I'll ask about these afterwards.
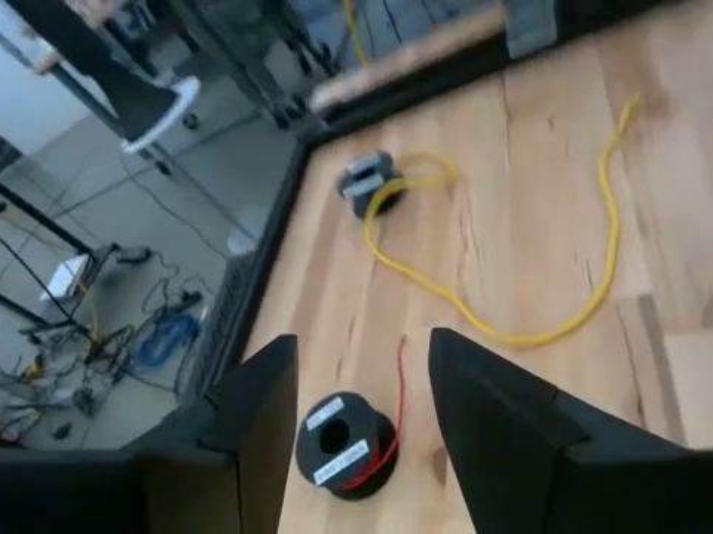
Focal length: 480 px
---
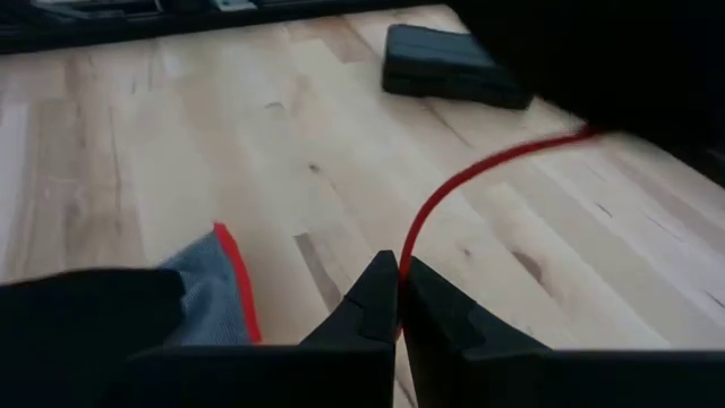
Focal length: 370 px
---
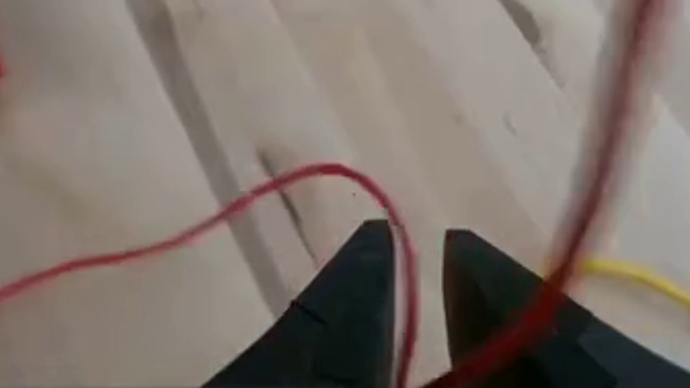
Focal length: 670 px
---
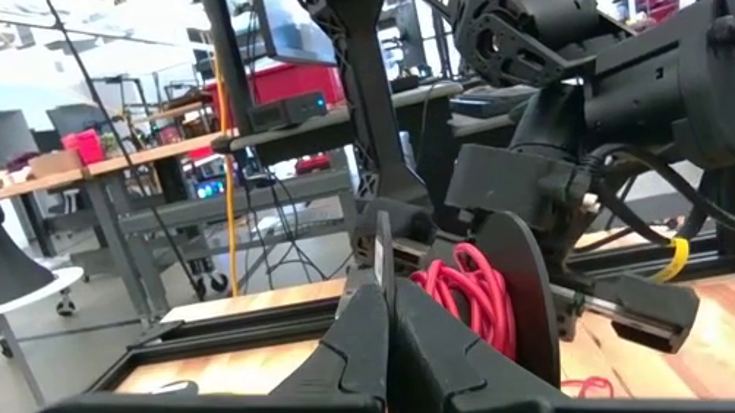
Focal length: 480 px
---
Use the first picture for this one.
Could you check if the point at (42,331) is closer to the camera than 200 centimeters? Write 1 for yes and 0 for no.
0

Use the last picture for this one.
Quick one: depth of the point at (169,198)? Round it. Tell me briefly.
The depth is 266 centimeters.

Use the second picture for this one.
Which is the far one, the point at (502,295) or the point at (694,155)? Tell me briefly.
The more distant is the point at (694,155).

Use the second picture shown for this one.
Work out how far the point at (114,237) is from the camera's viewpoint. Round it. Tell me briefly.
Close to 23 centimeters.

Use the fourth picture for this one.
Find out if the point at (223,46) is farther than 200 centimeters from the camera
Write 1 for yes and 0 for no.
0

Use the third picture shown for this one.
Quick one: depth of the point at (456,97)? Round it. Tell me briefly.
It's roughly 22 centimeters from the lens.

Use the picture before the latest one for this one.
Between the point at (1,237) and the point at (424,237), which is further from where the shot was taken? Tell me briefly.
That would be the point at (424,237).

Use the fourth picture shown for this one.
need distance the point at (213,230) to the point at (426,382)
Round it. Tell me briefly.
Roughly 273 centimeters in a straight line.

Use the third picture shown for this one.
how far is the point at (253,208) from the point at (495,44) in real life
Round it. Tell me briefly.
My estimate is 11 centimeters.

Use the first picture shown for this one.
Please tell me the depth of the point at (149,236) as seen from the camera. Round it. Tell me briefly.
It's about 283 centimeters away.

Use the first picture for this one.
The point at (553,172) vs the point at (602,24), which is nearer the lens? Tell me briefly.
Closer: the point at (553,172)

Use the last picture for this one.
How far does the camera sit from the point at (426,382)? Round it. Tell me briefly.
7 centimeters, roughly.

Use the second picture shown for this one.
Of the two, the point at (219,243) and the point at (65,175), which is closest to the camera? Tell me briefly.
The point at (219,243) is closest.

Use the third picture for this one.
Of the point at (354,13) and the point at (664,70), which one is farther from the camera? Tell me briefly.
The point at (664,70).

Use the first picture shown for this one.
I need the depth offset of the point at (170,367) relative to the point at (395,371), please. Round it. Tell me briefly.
Around 150 centimeters deeper.

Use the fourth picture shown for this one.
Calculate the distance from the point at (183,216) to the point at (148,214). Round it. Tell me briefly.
Looks like 17 centimeters.

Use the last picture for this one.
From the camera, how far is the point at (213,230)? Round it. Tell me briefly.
265 centimeters, roughly.

